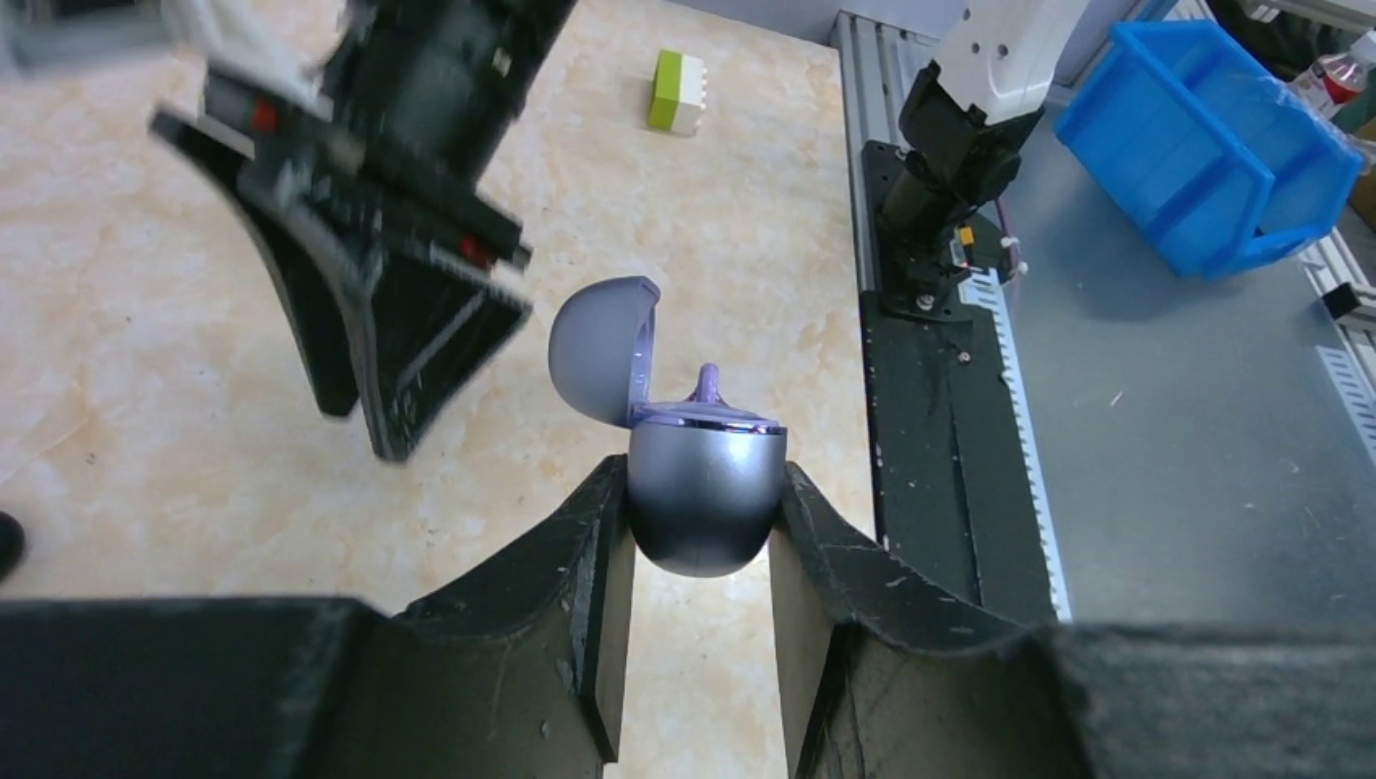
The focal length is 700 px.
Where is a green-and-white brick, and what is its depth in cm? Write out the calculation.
Pixel: (677, 90)
Endpoints: (673, 133), (684, 54)
Size in pixels = sqrt((684 - 673)^2 + (133 - 54)^2) = 80 px
Real size ≈ 7.1 cm
Distance = focal length * real size / size in pixels = 700 * 7.1 / 80 = 62.1 cm
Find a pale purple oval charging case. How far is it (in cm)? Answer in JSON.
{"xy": [705, 495], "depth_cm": 11.1}
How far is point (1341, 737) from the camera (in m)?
0.030
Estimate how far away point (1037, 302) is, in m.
0.597
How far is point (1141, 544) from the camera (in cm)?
49.2
